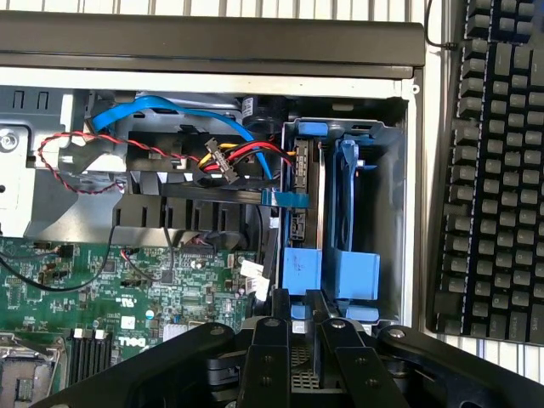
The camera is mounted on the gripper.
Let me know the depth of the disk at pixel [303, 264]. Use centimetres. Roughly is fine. 19 centimetres
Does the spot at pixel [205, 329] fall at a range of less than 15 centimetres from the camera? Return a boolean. true
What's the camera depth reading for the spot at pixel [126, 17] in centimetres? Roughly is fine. 19 centimetres
